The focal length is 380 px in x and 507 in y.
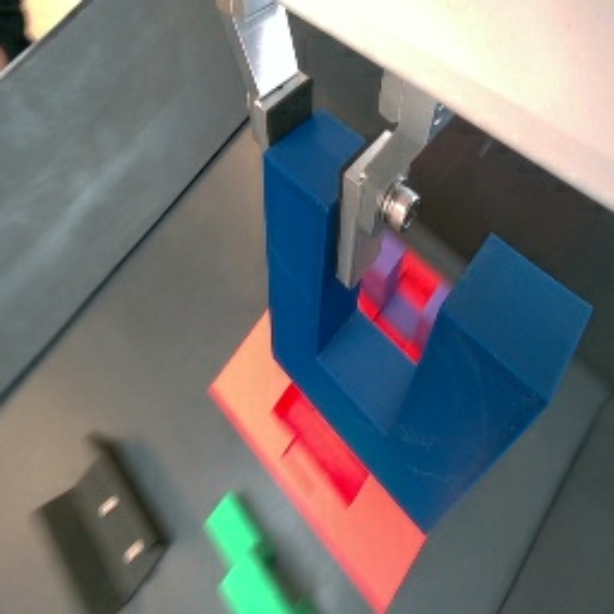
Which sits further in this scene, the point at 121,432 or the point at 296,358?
the point at 121,432

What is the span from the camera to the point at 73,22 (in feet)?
1.550

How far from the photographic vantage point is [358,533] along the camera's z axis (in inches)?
13.41

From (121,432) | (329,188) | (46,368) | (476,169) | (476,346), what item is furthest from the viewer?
(46,368)

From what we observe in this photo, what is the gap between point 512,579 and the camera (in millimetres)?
361

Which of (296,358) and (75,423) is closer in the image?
(296,358)

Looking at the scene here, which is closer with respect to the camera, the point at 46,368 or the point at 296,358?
the point at 296,358

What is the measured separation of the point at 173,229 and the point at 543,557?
0.520m

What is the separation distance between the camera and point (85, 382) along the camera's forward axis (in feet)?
1.571

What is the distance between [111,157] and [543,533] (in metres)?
0.605

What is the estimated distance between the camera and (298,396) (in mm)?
418

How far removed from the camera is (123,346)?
488 mm

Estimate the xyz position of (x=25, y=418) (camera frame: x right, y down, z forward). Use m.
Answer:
(-0.351, 0.107, 0.473)

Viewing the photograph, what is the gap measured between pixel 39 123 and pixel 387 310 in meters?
0.464

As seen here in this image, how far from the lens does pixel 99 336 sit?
496 mm

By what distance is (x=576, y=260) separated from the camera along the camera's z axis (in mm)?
367

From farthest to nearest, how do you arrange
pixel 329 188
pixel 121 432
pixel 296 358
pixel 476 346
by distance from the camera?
pixel 121 432 > pixel 296 358 > pixel 329 188 > pixel 476 346

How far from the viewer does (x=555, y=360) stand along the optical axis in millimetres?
92

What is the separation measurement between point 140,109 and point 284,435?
389mm

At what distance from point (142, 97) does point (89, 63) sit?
6.7 centimetres

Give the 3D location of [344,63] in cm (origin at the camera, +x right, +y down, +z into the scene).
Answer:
(5.3, -22.2, 45.2)

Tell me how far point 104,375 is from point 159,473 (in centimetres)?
12.7

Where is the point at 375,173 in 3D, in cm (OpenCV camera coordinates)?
(2.1, -2.9, 10.7)
